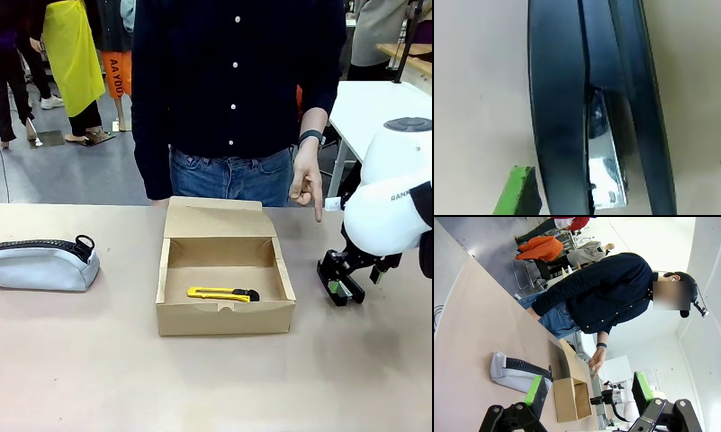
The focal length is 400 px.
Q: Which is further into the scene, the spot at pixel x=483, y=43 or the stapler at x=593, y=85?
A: the spot at pixel x=483, y=43
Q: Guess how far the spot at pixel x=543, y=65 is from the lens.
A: 137 millimetres
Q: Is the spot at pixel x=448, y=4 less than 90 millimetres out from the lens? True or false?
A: false
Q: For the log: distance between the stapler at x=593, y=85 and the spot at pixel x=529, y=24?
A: 31 millimetres
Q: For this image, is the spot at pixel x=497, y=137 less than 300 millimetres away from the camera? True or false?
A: true
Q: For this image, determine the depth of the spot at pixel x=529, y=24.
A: 133 millimetres
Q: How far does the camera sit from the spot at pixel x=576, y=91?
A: 139 millimetres
